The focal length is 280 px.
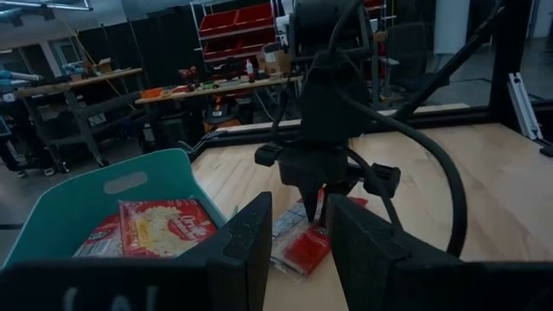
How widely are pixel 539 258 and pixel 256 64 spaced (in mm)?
3356

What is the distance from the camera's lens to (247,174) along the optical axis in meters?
0.60

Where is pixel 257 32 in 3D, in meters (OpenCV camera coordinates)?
(-0.259, -1.534, 3.402)

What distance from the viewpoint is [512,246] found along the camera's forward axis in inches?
12.19

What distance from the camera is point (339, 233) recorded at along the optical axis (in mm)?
90

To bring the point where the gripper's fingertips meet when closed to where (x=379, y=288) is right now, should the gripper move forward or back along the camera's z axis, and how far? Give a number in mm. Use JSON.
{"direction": "back", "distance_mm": 45}

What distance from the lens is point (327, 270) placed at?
0.32 metres

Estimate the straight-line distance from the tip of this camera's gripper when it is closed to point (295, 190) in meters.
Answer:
0.40

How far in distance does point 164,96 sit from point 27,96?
64.72 inches

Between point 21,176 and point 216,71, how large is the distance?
3042 millimetres

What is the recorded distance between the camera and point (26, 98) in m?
3.26

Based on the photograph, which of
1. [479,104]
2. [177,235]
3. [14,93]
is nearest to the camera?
[177,235]

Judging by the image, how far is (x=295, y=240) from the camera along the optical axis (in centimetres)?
36.4

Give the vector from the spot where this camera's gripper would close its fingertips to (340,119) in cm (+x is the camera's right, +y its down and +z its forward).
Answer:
(4.4, -5.2, 13.4)

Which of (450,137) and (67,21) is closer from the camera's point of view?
(450,137)

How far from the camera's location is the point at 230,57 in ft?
11.14

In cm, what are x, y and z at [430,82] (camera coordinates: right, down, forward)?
(34.8, -17.3, 63.4)

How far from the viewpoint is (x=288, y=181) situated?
0.30 m

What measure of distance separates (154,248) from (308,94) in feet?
0.71

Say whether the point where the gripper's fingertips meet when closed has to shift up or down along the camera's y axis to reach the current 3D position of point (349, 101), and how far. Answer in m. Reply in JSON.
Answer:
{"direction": "up", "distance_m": 0.065}

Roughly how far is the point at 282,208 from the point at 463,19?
4493mm

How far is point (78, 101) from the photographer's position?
3425mm

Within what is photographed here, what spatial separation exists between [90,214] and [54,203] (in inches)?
2.32

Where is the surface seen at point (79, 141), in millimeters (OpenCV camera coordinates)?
(-2453, -206, 3410)

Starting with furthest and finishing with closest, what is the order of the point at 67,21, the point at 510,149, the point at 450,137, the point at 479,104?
the point at 67,21, the point at 479,104, the point at 450,137, the point at 510,149

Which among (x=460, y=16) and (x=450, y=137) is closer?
(x=450, y=137)

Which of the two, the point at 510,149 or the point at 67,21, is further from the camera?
the point at 67,21
